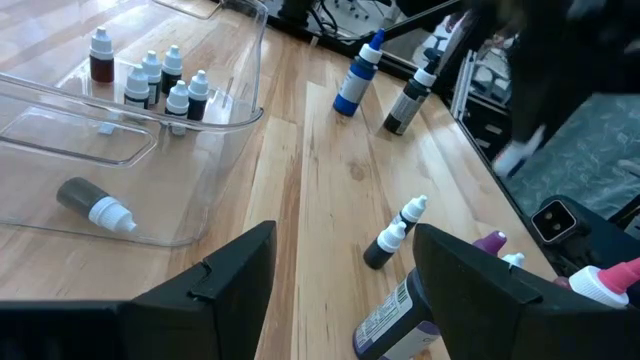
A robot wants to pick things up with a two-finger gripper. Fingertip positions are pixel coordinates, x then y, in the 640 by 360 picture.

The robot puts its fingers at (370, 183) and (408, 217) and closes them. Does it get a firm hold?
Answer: No

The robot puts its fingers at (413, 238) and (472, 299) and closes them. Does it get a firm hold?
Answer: No

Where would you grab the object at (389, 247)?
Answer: [[381, 213], [415, 247]]

